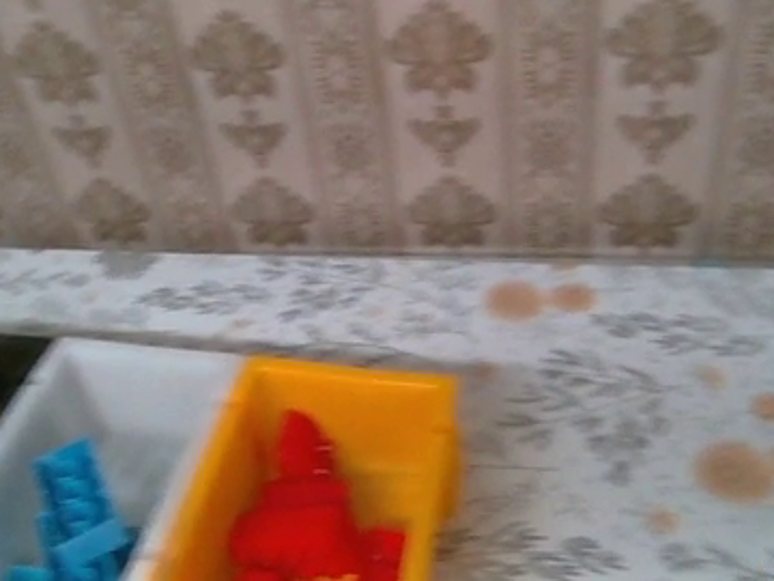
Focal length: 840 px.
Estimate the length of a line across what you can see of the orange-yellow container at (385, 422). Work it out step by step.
Physical span ≈ 12.1 cm
Edges: (167, 543), (430, 568)
Span in pixels = sqrt((430 - 167)^2 + (568 - 543)^2) = 264 px
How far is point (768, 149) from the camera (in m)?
0.557
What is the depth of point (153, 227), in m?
0.699
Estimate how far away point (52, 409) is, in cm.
47.9
